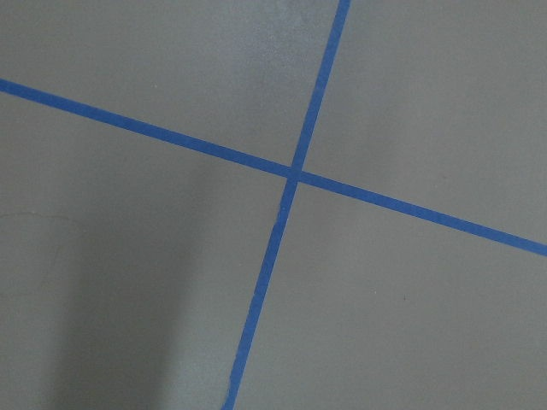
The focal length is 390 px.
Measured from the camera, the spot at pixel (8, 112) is 12.6in away.
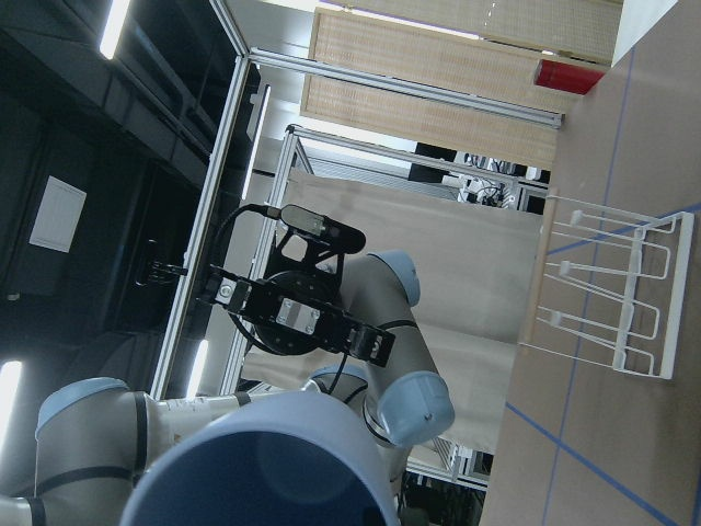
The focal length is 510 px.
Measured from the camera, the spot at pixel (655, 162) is 32.3in away.
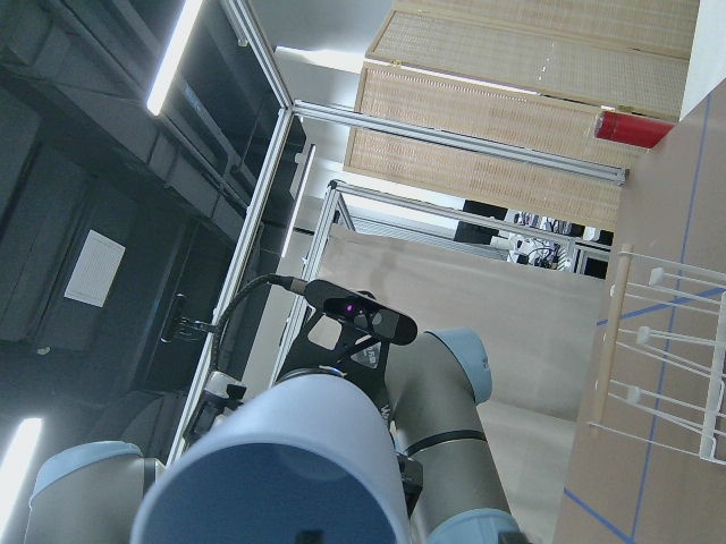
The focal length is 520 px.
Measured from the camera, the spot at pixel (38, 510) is 24.7in away.
